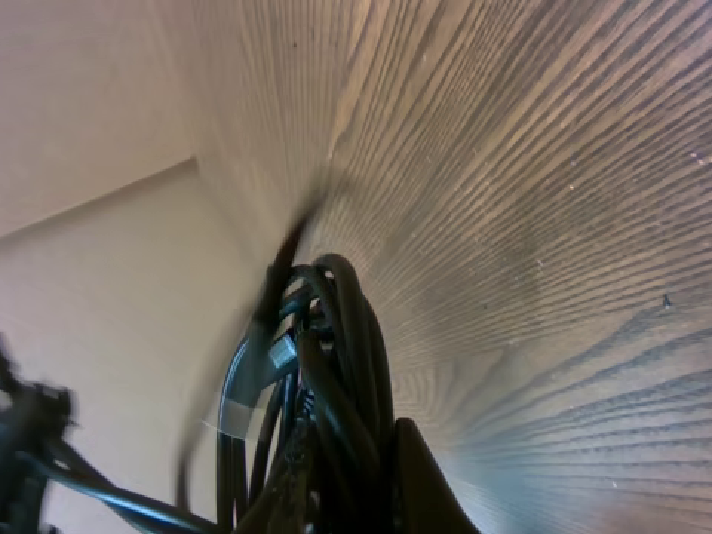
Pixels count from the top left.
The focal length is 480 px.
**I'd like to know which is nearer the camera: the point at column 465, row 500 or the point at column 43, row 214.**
point at column 465, row 500

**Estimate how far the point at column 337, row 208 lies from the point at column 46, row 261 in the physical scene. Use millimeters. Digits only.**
818

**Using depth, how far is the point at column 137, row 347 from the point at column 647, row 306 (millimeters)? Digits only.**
939

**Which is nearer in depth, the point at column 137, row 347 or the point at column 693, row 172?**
point at column 693, row 172

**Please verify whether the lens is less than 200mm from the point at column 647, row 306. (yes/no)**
yes

